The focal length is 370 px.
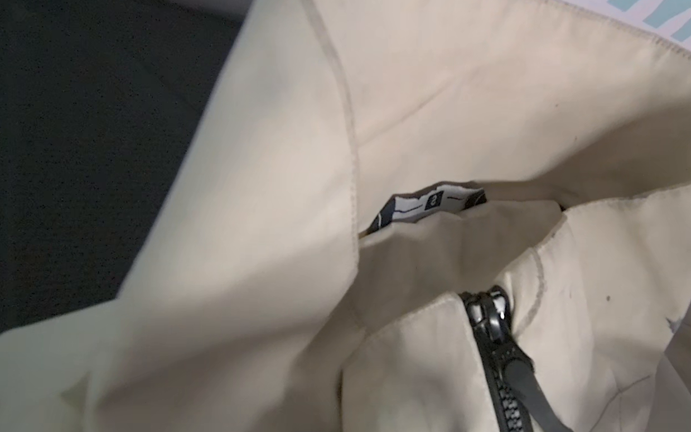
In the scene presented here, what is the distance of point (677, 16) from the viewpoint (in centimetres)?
26.8

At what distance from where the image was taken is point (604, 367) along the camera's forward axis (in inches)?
5.75

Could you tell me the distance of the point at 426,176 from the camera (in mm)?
150

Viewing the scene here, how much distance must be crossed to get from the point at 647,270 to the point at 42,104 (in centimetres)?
22.1

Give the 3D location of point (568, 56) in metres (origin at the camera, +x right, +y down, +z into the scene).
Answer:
(0.080, -0.054, 0.126)

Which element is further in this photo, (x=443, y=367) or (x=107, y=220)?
(x=107, y=220)

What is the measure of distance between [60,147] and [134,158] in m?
0.02

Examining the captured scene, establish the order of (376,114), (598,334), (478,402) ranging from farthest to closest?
1. (598,334)
2. (376,114)
3. (478,402)

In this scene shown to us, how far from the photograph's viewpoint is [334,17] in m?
0.09

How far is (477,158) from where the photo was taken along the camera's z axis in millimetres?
154

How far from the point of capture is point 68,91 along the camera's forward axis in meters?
0.14

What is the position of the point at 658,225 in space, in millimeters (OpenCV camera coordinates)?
(121, 3, 124)

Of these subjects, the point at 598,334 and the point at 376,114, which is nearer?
the point at 376,114

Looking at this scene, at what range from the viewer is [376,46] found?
0.340ft

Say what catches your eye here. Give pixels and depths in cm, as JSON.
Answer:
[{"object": "slider", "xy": [491, 318], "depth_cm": 11.1}]

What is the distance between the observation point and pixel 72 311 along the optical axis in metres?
0.12

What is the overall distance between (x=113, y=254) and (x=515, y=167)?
5.98 inches

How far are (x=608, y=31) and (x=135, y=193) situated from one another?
16.5 cm
